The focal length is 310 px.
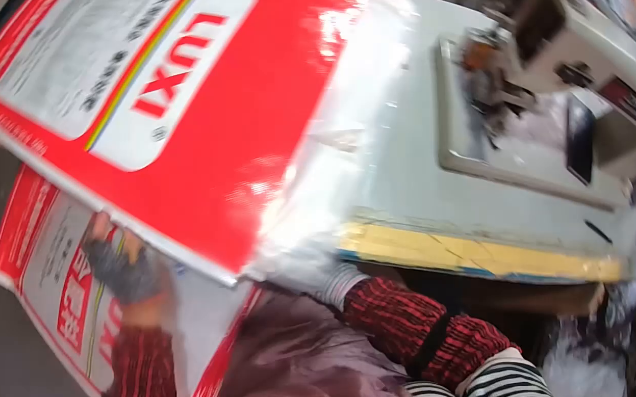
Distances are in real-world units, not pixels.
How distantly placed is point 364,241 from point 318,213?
76mm

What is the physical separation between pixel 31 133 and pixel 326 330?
2.171 ft

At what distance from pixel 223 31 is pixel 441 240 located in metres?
0.495

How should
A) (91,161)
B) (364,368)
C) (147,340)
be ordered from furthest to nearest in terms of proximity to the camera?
(91,161) > (364,368) > (147,340)

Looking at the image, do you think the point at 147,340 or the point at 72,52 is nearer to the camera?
the point at 147,340

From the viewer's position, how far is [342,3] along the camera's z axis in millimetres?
511

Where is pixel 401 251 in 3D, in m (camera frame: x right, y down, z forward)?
(0.120, 0.074, 0.432)

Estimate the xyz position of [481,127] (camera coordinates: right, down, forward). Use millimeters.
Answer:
(251, -103, 420)

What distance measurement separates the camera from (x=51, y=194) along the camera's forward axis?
2.398 feet

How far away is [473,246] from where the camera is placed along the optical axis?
435mm

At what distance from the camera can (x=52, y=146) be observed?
16.02 inches

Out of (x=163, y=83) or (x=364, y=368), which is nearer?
(x=364, y=368)

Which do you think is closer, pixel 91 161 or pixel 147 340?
pixel 147 340

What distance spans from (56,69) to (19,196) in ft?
1.822

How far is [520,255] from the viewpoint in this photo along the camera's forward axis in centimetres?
43.5

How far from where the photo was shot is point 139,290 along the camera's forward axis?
12.35 inches

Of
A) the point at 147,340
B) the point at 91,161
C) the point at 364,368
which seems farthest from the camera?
the point at 91,161

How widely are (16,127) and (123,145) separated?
324 millimetres

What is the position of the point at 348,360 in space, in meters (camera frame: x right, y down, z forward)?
(0.050, 0.224, 0.394)

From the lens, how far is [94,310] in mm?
531

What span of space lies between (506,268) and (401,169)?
244mm

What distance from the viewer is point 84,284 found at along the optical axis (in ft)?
1.792

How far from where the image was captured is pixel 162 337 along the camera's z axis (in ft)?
1.061
